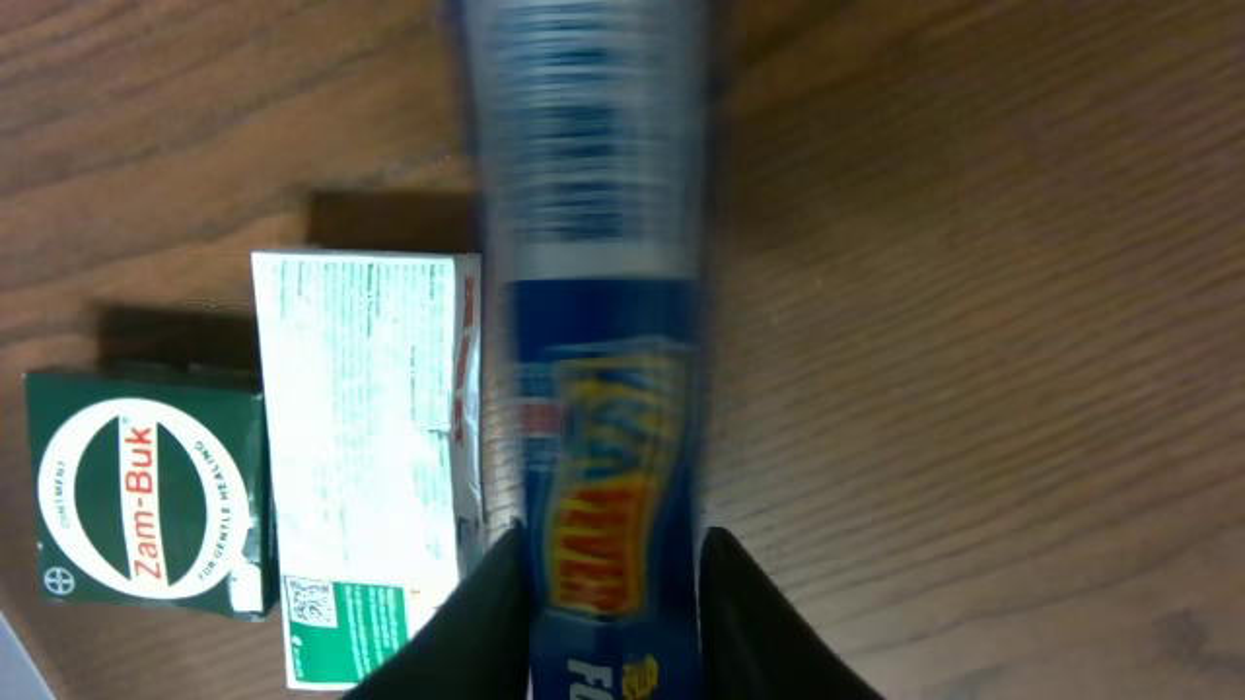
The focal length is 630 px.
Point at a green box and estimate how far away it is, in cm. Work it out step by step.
Position in the image: (148, 444)
Opposite edges: (38, 497), (269, 492)
Size in the image = √((269 − 38)² + (497 − 492)²) = 231 px
Real size ≈ 6.2 cm
Depth = focal length × real size ÷ size in the image = 630 × 6.2 ÷ 231 = 16.9 cm
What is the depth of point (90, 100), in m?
0.17
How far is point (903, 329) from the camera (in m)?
0.17
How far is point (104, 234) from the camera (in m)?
0.17
